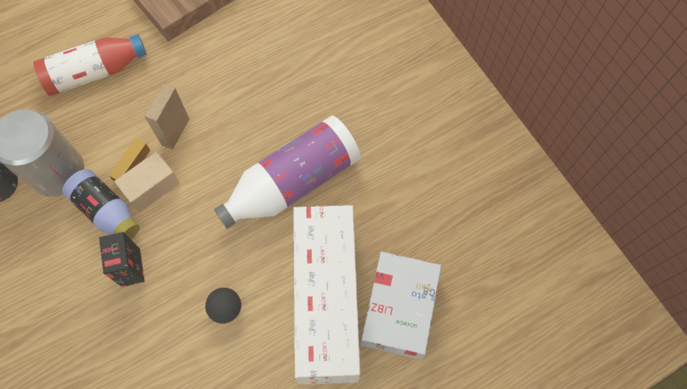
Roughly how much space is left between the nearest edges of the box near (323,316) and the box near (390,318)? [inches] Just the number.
0.2
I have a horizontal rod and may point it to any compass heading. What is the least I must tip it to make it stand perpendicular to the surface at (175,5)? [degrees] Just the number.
90
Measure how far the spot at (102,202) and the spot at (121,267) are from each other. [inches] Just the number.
4.0
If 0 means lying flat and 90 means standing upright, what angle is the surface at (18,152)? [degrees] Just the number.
0
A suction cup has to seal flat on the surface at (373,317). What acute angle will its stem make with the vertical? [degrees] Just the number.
0
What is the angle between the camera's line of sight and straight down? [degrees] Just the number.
21
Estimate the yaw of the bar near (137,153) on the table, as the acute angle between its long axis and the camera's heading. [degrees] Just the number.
27
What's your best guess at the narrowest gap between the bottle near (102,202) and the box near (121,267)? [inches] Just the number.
0.2
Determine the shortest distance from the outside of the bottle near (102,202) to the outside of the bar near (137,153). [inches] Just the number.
0.4
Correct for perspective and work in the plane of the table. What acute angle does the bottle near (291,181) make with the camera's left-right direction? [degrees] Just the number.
36
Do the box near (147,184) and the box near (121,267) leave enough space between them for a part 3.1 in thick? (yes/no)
No
